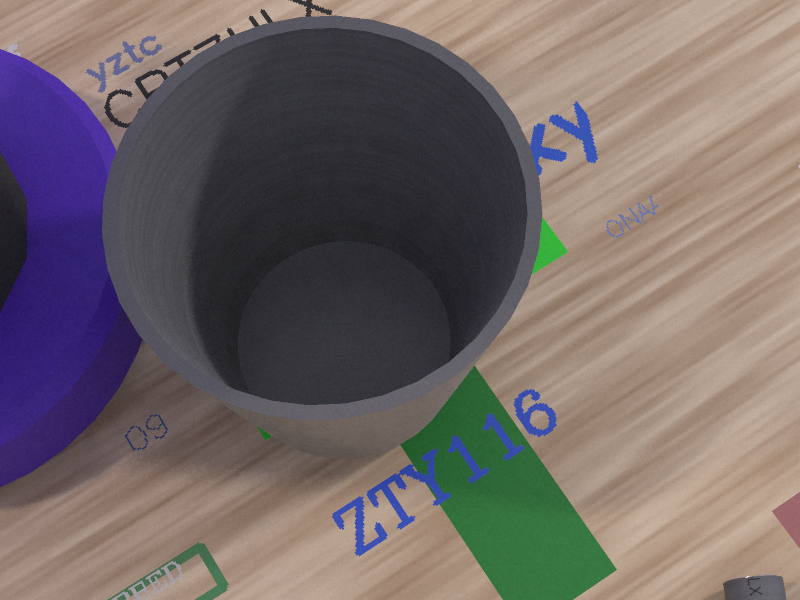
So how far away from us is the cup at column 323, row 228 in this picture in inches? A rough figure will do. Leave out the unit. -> 14
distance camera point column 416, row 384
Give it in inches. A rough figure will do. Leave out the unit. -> 10
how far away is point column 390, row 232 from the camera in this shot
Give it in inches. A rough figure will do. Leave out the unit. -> 14
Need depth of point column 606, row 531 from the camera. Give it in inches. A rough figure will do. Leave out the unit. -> 13
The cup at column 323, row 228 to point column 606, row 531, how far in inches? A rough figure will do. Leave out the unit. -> 4
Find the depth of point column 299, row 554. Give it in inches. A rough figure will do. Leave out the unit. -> 13
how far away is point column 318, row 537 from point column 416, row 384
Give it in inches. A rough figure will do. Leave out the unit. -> 4
